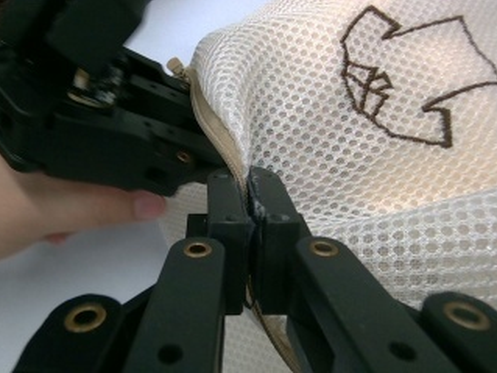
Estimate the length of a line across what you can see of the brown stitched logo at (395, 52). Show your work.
Physical size ≈ 6.7 cm
Edges: (355, 18), (449, 98)
Apparent size = √((449 − 355)² + (98 − 18)²) = 123 px
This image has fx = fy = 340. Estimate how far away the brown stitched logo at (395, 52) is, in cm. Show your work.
Depth = focal length × physical size / apparent size = 340 × 6.7 / 123 = 18.5 cm
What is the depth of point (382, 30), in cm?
18.4
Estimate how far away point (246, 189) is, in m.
0.108
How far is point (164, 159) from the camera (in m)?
0.138
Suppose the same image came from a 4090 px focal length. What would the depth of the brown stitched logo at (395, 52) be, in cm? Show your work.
Depth = focal length × physical size / apparent size = 4090 × 6.7 / 123 = 222.8 cm
